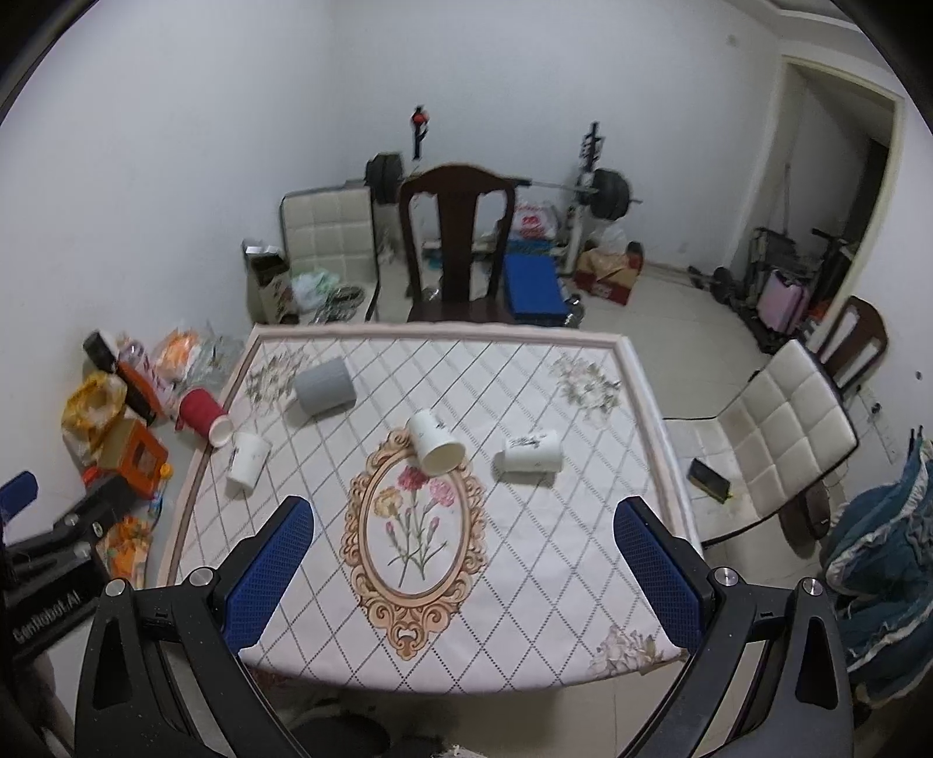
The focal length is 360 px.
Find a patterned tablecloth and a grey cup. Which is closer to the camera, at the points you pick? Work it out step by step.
Patterned tablecloth: at (525, 553), depth ≈ 48.2 cm
Grey cup: at (324, 386), depth ≈ 58.2 cm
Compare the depths: 48.2 < 58.2
Closer: patterned tablecloth
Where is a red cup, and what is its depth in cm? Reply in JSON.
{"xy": [202, 416], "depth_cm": 53.4}
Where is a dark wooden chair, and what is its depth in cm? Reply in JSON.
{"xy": [456, 245], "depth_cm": 122.3}
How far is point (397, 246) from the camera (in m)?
2.201
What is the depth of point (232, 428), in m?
0.590
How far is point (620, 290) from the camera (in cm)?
203.6
